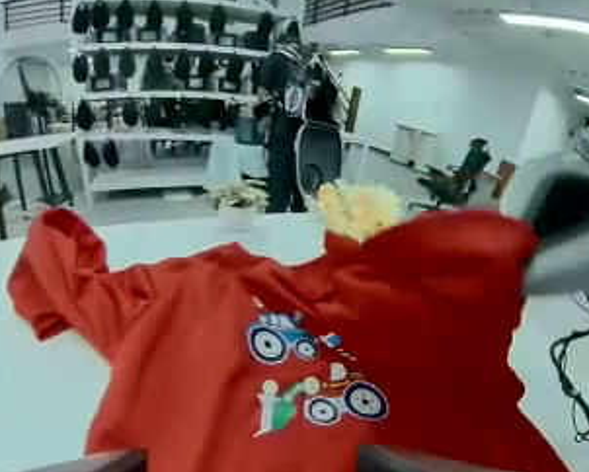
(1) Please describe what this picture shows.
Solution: A red garment with a colourful printed design is spread over a white table, with potted plants, a person and shelves of dark items in the room behind it.
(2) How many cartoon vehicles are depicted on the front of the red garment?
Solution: Two vehicles
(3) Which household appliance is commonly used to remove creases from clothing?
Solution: An iron
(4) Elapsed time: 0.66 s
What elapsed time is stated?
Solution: The stated elapsed time is 0.66 s.
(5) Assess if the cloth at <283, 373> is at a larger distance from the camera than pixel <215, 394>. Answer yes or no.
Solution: Yes.
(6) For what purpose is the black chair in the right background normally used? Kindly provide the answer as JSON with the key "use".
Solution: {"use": "sitting"}
